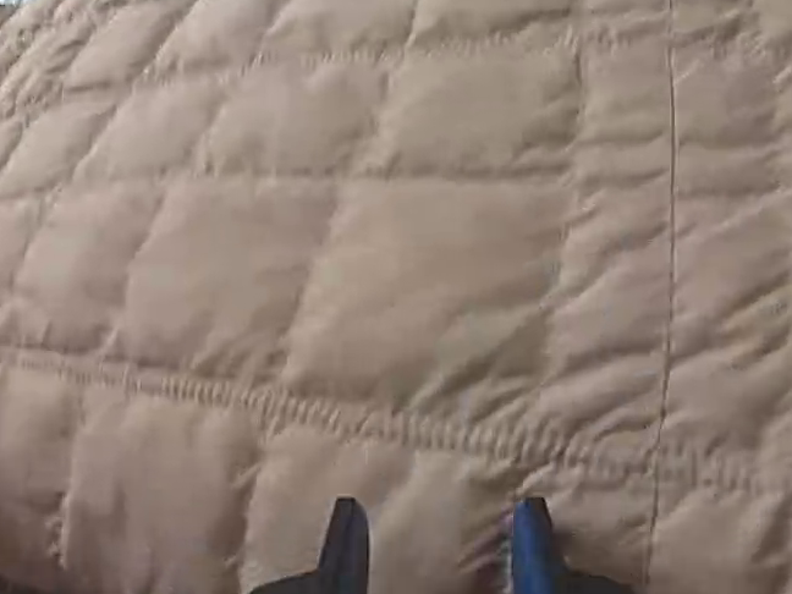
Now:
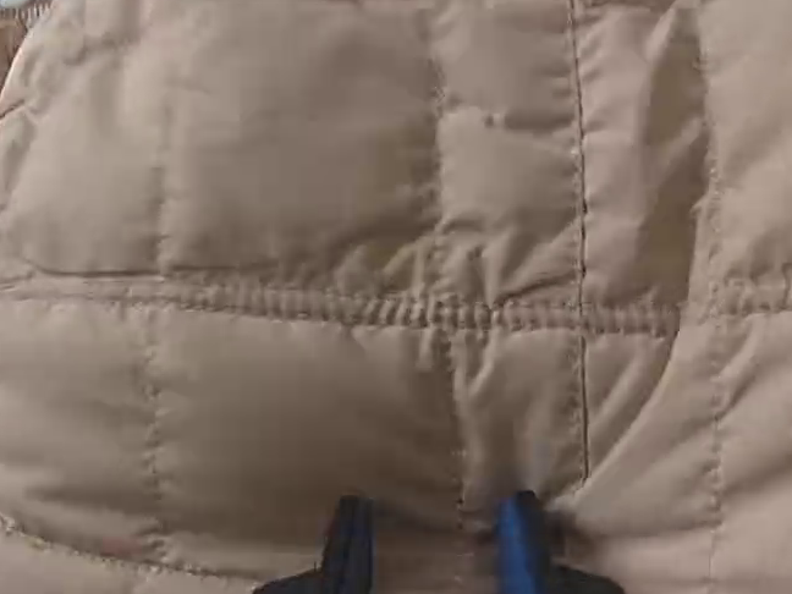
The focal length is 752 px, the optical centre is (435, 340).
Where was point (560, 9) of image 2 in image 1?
out of view
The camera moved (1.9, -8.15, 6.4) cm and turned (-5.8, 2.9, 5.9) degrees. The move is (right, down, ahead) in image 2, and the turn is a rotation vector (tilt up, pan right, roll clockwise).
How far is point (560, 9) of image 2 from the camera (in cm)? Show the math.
In image 1: out of view, so can't triangulate
Depth by eye ≈ 13.3 cm
